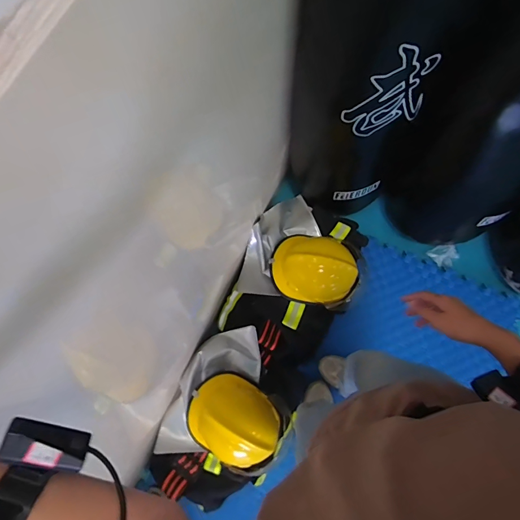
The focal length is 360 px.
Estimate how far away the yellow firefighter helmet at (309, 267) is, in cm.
125.3
